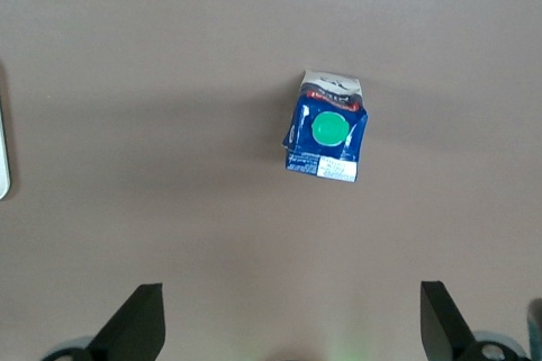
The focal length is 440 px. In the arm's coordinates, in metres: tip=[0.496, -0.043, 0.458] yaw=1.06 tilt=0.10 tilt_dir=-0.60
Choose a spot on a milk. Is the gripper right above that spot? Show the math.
Milk: pixel (325, 141)
Spot straight below the gripper: (309, 135)
Offset right in the image ≈ 0.015 m
Offset up in the image ≈ -0.005 m
Image right, in the arm's axes = (cos(yaw), sin(yaw)) = (cos(1.06), sin(1.06)) = (0.489, 0.872)
Image up, in the arm's axes = (-sin(yaw), cos(yaw)) = (-0.872, 0.489)
Move = offset right × image right + offset up × image up = 0.015 × (0.489, 0.872) + (-0.005) × (-0.872, 0.489) = (0.012, 0.011) m
Goal = tip + move = (0.496, -0.043) + (0.012, 0.011) = (0.508, -0.032) m
Distance to move = √(0.012² + 0.011²) = 0.016 m
Lined up (within 0.02 m)? 0.016 < 0.02, so yes
